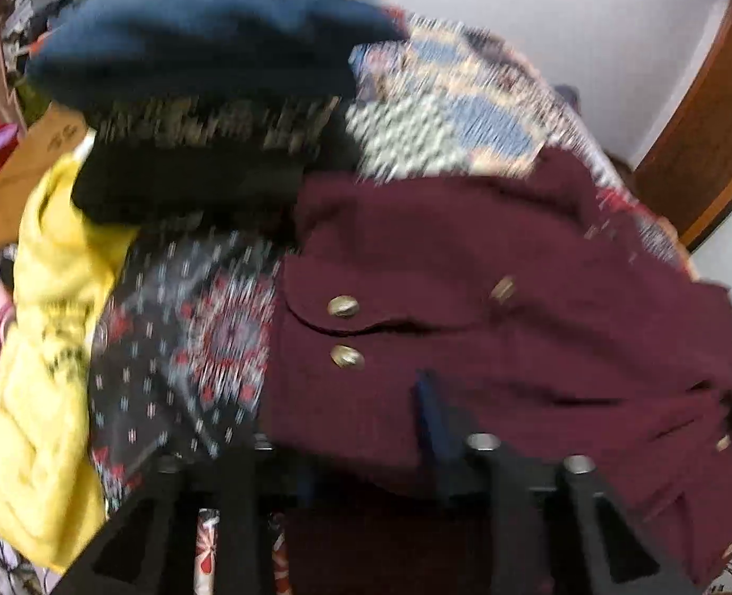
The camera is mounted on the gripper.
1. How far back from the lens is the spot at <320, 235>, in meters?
0.189
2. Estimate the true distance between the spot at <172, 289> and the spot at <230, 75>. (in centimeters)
15.3
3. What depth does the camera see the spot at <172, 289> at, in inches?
8.2
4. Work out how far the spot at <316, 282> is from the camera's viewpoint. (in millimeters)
154
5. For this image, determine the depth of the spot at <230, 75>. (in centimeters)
15.2
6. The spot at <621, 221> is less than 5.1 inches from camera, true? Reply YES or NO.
NO
